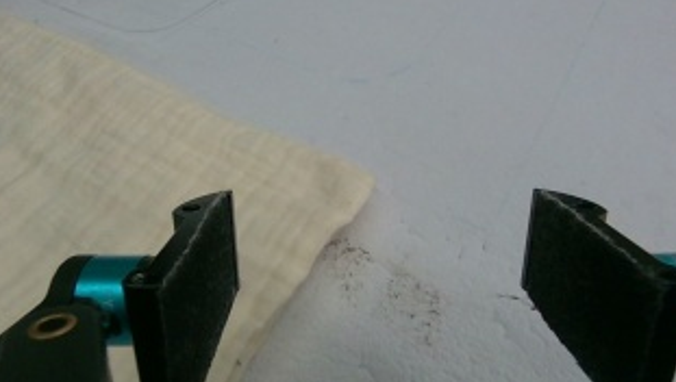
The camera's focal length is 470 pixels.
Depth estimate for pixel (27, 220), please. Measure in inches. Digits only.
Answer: 7.2
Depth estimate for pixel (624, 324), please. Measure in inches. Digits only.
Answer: 2.8
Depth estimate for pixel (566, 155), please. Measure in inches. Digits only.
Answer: 8.1
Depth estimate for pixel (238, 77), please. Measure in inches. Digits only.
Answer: 9.6
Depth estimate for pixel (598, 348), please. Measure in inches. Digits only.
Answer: 3.0
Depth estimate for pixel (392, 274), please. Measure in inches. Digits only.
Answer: 6.6
